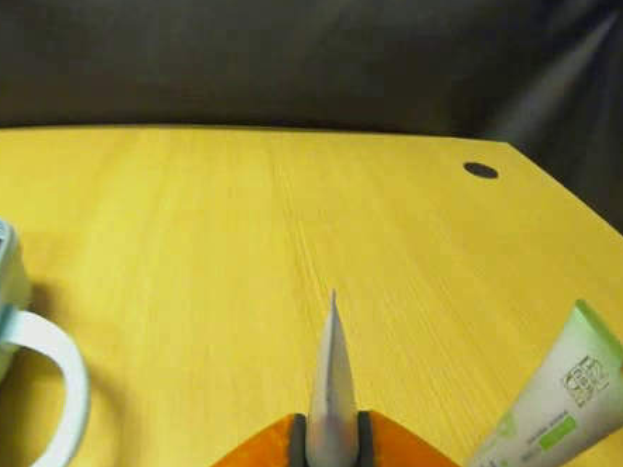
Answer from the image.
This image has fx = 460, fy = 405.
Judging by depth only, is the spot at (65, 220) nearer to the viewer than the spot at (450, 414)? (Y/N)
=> N.
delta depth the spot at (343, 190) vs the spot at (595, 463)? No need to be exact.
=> The spot at (343, 190) is 11 inches farther back.
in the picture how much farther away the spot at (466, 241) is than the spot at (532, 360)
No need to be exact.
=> Depth difference is 6 inches.
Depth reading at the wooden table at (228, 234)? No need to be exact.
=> Estimated at 16 inches.
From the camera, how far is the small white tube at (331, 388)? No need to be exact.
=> 5 inches, roughly.
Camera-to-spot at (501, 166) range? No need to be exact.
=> The camera is 25 inches from the spot at (501, 166).
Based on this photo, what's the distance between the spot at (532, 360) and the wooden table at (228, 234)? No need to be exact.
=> My estimate is 11 inches.
